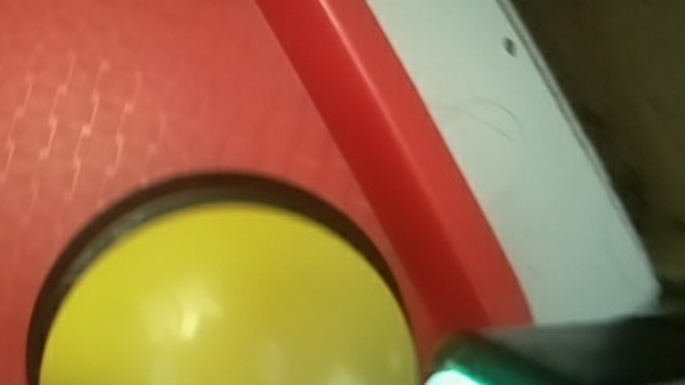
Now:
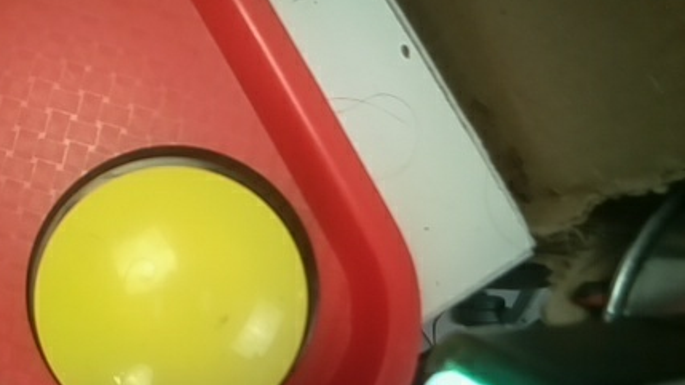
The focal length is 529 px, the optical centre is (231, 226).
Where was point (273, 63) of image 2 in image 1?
[358, 60]
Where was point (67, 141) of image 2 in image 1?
[78, 162]
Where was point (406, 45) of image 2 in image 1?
[509, 38]
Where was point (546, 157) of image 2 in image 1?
[681, 183]
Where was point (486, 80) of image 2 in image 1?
[607, 85]
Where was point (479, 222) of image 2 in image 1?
[597, 263]
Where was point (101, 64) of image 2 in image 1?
[122, 60]
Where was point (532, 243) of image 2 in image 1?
[656, 287]
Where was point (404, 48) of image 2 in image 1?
[507, 42]
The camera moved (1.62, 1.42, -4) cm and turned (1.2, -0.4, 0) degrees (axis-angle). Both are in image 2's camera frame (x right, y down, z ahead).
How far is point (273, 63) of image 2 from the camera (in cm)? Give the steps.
In image 1: (358, 60)
Lens distortion: small
Corrected for the turn = (358, 60) rotated by (-1.2, 0.4, 0) degrees = (361, 72)
Parallax in x = 361 − 273 = 88 px
Pixels from centre = 361 − 231 = 130 px
Depth = (focal length × move right − pixels from centre × move ahead) / parallax = (529 × 1.62 − 130 × (-4)) / 88 = (856.98 − (-520)) / 88 = 1376.98 / 88 = 15.6 cm
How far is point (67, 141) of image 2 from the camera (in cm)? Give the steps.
In image 1: (78, 162)
Lens distortion: small
Corrected for the turn = (78, 162) rotated by (-1.2, 0.4, 0) degrees = (82, 173)
Parallax in y = 173 − 141 = 32 px
Pixels from centre = 173 − 226 = -53 px
Depth = (focal length × move down − pixels from centre × move ahead) / parallax = (529 × 1.42 − (-53) × (-4)) / 32 = (751.18 − 212) / 32 = 539.18 / 32 = 16.8 cm
